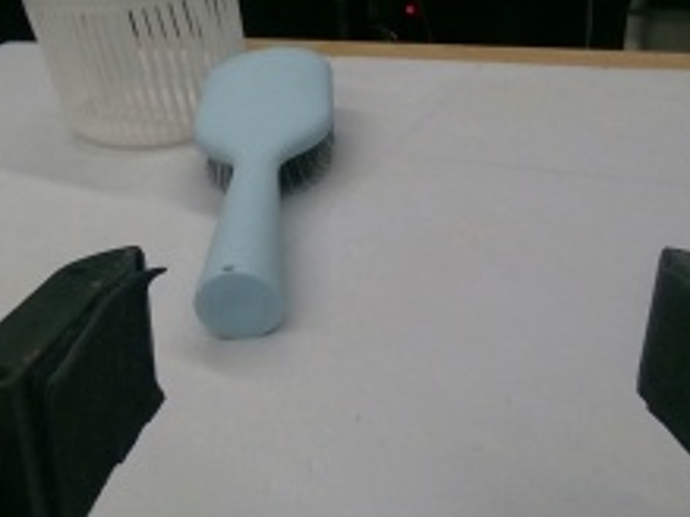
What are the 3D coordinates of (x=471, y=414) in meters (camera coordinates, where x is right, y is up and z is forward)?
(0.038, -0.047, 0.205)

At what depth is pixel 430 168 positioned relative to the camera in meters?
0.343

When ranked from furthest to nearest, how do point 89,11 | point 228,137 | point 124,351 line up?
point 89,11, point 228,137, point 124,351

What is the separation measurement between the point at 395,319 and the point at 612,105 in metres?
0.217

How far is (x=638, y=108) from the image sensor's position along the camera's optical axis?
0.376 m

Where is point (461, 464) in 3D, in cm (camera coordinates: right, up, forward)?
(3.2, -5.7, 18.9)

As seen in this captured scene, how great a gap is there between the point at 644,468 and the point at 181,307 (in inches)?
6.72

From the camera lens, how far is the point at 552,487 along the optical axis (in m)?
0.181

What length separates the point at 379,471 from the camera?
0.191 metres

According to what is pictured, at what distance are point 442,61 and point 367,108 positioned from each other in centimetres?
9.6

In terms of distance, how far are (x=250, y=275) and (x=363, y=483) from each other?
78 millimetres

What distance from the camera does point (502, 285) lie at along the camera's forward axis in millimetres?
256

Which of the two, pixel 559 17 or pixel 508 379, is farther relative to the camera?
pixel 559 17

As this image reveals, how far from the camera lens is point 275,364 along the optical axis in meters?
0.233

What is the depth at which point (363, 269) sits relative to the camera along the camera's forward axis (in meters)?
0.275

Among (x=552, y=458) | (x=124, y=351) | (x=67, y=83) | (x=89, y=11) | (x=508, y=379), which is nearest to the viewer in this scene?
(x=124, y=351)

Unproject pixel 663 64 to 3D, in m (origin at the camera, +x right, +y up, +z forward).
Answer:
(0.206, 0.125, 0.445)

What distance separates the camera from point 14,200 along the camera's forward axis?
36.7cm

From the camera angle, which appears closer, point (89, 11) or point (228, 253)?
point (228, 253)

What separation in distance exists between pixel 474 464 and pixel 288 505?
0.052 metres

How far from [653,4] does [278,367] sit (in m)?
1.596

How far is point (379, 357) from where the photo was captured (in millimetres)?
230
